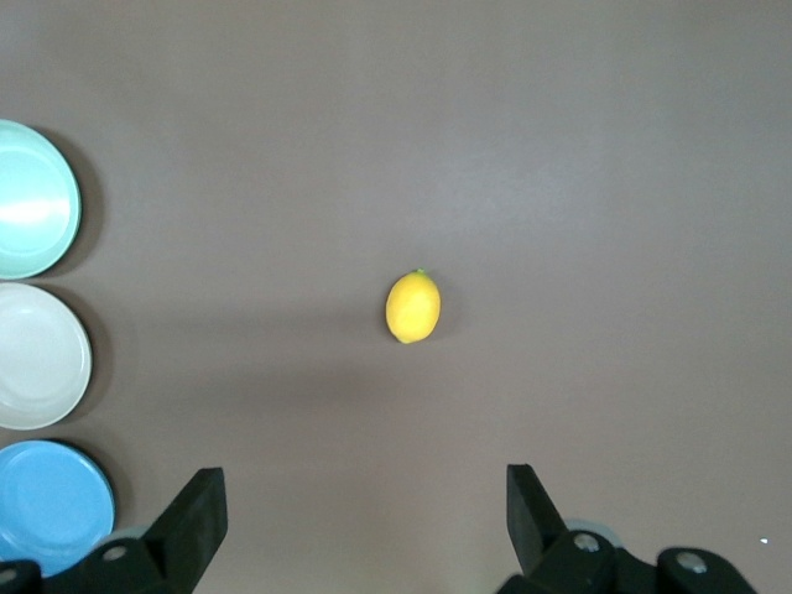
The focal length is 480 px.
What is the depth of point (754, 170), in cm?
58.9
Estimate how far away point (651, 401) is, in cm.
62.8
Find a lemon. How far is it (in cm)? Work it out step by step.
Position in the image: (413, 300)
Opposite edges: (413, 271), (413, 342)
Size in pixels = 342 - 271 = 71 px
True size ≈ 8.6 cm
Distance from the camera = focal length · true size / size in pixels = 480 · 8.6 / 71 = 58.1 cm
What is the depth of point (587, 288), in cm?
61.6
